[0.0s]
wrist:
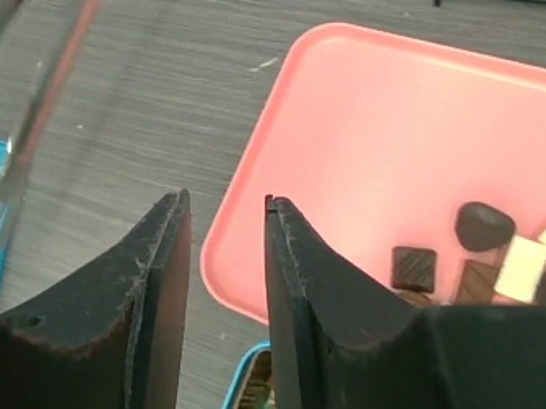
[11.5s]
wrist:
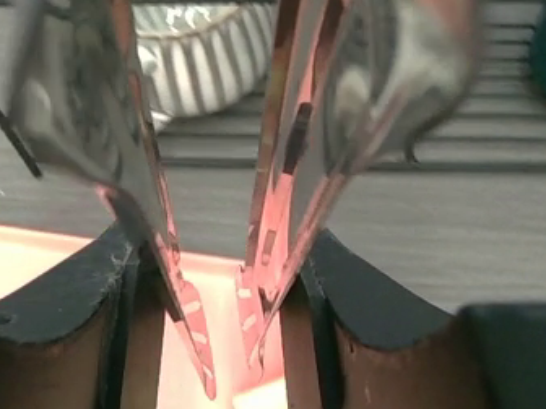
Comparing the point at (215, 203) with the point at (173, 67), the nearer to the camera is the point at (173, 67).
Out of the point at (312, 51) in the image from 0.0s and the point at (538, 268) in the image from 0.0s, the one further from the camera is the point at (312, 51) in the image from 0.0s.
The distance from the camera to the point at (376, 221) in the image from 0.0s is 0.426 metres.
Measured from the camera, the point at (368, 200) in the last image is 0.350 metres away.
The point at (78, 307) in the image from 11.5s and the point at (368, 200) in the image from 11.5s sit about 0.282 metres from each other.
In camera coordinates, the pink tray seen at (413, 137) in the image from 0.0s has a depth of 0.435 metres.
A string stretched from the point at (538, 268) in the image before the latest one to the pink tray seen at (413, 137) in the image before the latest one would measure 0.115 metres.
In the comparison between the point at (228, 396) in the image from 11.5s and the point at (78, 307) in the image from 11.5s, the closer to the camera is the point at (78, 307) in the image from 11.5s.
